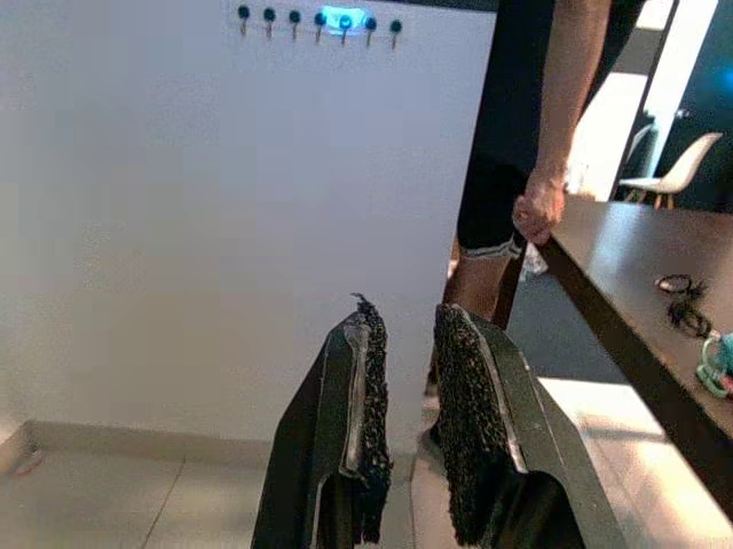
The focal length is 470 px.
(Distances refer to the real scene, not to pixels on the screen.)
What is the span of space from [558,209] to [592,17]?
0.946 ft

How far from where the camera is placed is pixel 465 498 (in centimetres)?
7.6

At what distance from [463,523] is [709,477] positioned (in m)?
0.449

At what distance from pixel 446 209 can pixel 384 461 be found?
2.721ft

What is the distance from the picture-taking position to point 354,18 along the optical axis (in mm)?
757

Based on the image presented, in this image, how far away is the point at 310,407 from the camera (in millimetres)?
78

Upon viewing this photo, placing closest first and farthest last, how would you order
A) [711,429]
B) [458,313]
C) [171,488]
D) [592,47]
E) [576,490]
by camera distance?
[576,490], [458,313], [711,429], [592,47], [171,488]

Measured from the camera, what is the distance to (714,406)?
1.443 ft

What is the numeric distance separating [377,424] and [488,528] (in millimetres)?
24

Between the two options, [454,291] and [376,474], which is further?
[454,291]

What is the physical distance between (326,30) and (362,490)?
2.684ft

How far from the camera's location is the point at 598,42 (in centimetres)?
70.4

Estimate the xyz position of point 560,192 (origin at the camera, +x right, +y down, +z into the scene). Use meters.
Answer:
(0.321, -0.127, 0.767)

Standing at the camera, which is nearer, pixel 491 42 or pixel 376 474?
pixel 376 474

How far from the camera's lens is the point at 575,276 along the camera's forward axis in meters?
0.739

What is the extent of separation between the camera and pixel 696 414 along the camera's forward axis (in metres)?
0.436

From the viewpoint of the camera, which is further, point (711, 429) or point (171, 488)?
point (171, 488)

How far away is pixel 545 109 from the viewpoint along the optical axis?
0.751 meters

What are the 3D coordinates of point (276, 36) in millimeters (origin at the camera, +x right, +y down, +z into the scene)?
(-149, -386, 765)

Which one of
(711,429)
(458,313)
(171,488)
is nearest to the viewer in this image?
(458,313)

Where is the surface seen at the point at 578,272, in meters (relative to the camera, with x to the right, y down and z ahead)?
(0.335, 0.006, 0.732)

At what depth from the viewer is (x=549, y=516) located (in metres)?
0.067
